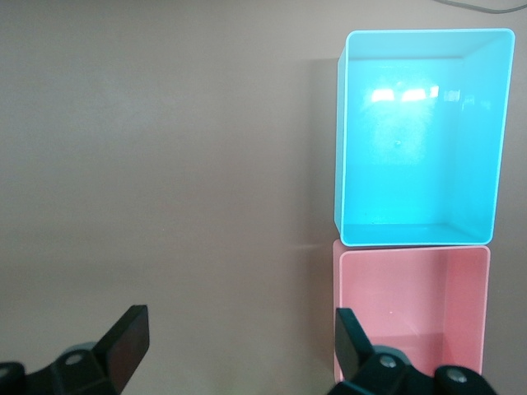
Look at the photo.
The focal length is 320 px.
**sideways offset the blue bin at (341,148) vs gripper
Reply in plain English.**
Maybe 13.4 cm to the right.

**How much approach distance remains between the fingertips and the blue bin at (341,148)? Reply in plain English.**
Close to 35.2 cm.

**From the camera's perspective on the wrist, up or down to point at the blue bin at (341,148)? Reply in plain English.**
Looks like up.

